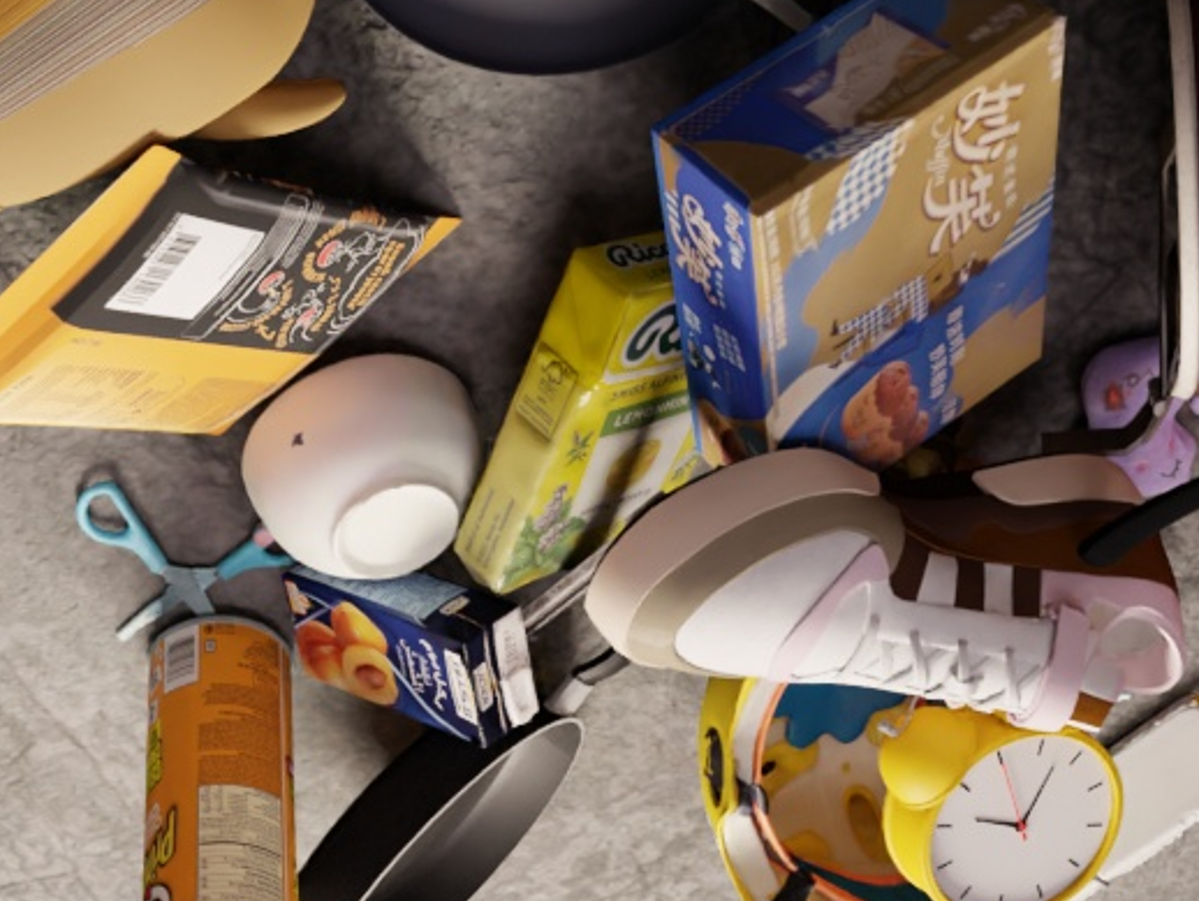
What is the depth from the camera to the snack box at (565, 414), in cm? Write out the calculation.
Opposite edges: (654, 233), (510, 592)
Real size across the view ≈ 17.5 cm
Apparent size = √((654 - 510)² + (592 - 233)²) = 387 px
Focal length ≈ 2120 px
Depth = focal length × real size / apparent size = 2120 × 17.5 / 387 = 95.9 cm
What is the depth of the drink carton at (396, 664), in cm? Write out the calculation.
Opposite edges: (286, 595), (538, 695)
Real size across the view ≈ 13.0 cm
Apparent size = √((538 - 286)² + (695 - 595)²) = 271 px
Depth = focal length × real size / apparent size = 2120 × 13.0 / 271 = 101.7 cm
